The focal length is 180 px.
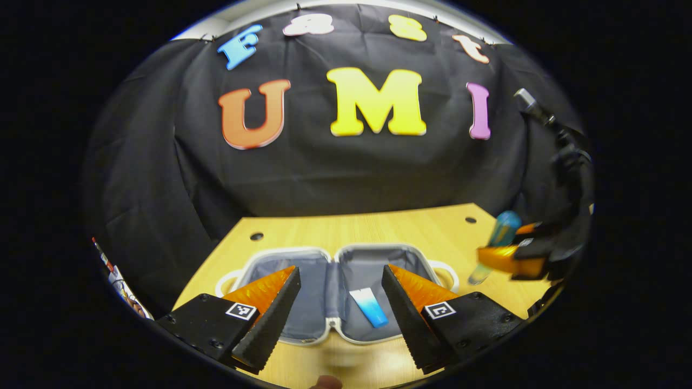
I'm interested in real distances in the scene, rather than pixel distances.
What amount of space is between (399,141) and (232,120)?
2.118 ft

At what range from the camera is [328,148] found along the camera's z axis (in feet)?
1.882

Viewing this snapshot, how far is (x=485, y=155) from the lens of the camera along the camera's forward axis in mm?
583

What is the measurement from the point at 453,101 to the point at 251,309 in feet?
2.659

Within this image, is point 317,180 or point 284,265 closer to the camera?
point 284,265

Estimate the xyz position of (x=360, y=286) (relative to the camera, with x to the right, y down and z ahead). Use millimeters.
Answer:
(36, 234, 352)

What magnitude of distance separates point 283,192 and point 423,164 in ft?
1.816

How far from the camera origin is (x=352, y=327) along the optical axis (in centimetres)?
24.2

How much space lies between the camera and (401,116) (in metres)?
0.524

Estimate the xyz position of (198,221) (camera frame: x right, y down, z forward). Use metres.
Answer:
(-0.726, 0.134, 0.621)

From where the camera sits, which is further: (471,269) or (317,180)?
(317,180)

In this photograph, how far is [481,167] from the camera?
60.7cm

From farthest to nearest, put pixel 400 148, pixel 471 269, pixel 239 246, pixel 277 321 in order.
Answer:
pixel 400 148
pixel 239 246
pixel 471 269
pixel 277 321

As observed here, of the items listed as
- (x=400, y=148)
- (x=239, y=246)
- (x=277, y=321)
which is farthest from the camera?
(x=400, y=148)

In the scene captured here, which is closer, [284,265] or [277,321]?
[277,321]

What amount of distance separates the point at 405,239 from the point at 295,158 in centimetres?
49.8

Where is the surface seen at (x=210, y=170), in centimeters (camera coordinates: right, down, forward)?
(-57.6, -13.1, 56.8)

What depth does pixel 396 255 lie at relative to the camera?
41.2 cm

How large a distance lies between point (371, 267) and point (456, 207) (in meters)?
0.594

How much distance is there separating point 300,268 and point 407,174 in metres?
0.513

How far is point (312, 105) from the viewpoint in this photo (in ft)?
1.669

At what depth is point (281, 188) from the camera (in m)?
0.629

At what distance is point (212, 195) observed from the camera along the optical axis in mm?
617
